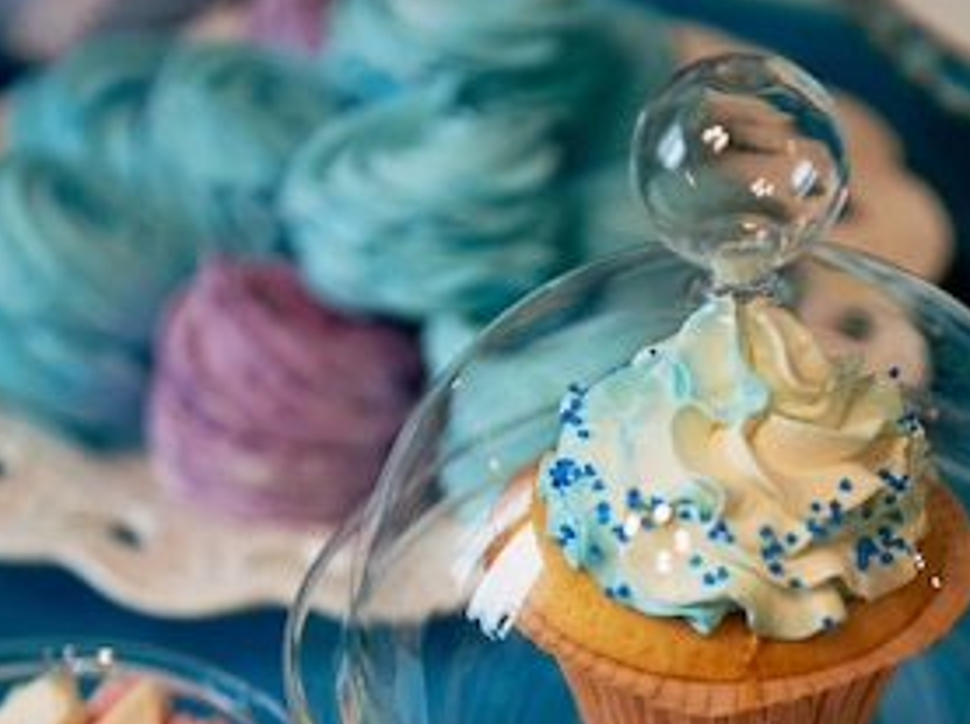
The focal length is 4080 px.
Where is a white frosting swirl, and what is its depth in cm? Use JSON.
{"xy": [740, 477], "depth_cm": 66.7}
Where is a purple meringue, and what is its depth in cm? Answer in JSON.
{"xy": [274, 393], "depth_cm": 81.3}
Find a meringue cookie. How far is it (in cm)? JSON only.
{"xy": [425, 208], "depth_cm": 80.8}
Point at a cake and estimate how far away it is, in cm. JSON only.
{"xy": [737, 554], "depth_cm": 66.4}
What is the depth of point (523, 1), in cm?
83.2
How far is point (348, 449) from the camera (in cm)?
81.8
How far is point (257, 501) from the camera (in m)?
0.82
